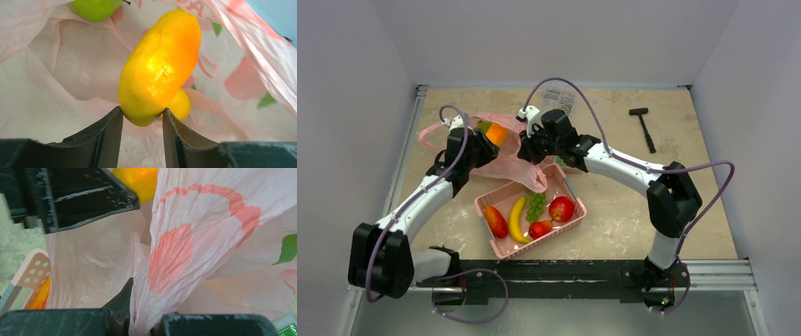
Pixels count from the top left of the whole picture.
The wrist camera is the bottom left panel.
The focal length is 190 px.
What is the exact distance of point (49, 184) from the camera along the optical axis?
12.1 cm

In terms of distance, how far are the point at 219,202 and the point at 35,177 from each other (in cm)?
10.9

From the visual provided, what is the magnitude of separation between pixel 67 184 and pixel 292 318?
272 millimetres

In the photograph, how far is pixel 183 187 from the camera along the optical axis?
0.086 m

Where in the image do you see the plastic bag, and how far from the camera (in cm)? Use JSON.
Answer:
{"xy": [214, 229], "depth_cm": 8.6}

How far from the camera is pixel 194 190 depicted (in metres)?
0.086

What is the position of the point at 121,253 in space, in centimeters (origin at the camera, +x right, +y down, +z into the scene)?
(-3.5, 0.2, 24.7)

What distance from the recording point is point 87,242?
23.5 cm

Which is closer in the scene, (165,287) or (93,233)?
(165,287)

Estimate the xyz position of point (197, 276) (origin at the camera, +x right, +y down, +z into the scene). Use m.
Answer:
(0.021, 0.010, 0.082)

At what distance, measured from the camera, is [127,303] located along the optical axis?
0.294 feet

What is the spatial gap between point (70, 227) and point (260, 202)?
0.123 m

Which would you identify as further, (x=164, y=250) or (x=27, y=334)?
(x=164, y=250)

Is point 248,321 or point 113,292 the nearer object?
point 248,321

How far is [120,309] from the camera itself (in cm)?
8.3

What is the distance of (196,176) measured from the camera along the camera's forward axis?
0.087 meters

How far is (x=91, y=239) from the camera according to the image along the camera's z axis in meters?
0.236
